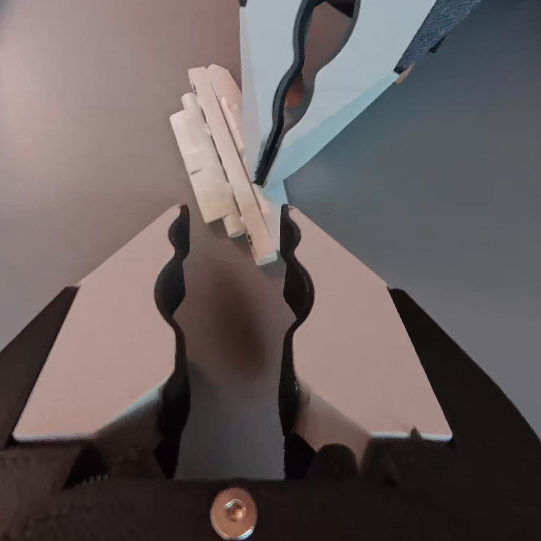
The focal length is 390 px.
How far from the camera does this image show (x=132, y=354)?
0.08 meters

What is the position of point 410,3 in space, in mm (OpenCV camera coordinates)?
(43, -84, 121)

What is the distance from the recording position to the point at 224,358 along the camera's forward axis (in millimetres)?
152

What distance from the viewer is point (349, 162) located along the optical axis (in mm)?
189

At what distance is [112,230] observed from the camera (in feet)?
0.52

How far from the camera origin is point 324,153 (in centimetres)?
18.8

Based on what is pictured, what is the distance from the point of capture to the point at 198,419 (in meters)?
0.14

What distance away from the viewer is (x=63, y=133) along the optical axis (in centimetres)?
16.5

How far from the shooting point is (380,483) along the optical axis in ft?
0.22

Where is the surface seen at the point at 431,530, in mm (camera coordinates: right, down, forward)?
(19, 32, 53)

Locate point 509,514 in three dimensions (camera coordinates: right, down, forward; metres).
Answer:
(0.032, 0.033, 0.059)

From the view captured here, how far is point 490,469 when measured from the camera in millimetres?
64
